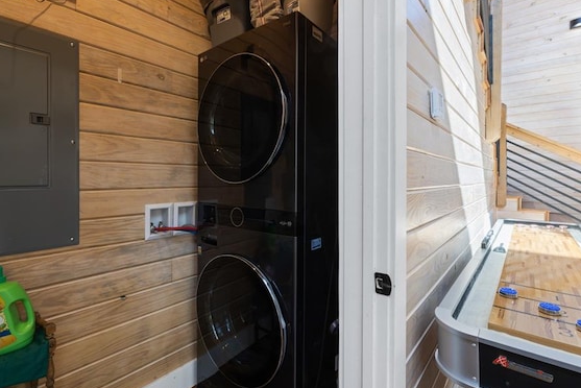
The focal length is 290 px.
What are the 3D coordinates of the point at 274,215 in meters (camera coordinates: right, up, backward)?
(-0.06, -0.08, -1.13)

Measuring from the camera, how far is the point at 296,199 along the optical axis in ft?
3.52

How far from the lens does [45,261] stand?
1.06 meters

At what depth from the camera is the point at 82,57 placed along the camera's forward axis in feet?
3.64

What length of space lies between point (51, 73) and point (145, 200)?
59 cm

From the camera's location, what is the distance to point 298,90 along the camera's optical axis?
1.07 metres

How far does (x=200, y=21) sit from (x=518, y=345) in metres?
1.86

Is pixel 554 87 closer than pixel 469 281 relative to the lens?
No

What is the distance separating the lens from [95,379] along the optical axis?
4.03 ft

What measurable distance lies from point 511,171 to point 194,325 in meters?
4.80

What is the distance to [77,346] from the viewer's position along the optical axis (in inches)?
46.0

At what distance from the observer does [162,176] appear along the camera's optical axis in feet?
4.62

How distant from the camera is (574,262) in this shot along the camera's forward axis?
1.40 meters

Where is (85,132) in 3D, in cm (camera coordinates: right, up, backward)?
(-80, 24, -113)

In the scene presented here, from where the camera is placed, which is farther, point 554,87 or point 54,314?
point 554,87

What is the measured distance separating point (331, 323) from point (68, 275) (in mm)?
1064

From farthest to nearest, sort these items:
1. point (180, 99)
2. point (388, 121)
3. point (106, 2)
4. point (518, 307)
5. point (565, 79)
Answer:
1. point (565, 79)
2. point (180, 99)
3. point (106, 2)
4. point (518, 307)
5. point (388, 121)

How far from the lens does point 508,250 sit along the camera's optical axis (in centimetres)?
166

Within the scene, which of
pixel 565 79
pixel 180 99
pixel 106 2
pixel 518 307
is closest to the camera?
pixel 518 307

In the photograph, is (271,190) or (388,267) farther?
(271,190)

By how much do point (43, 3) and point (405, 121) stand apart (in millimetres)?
1311

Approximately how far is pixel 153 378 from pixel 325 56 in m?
1.68

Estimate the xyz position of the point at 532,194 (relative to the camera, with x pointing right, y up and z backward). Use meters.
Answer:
(3.48, 0.00, -4.14)
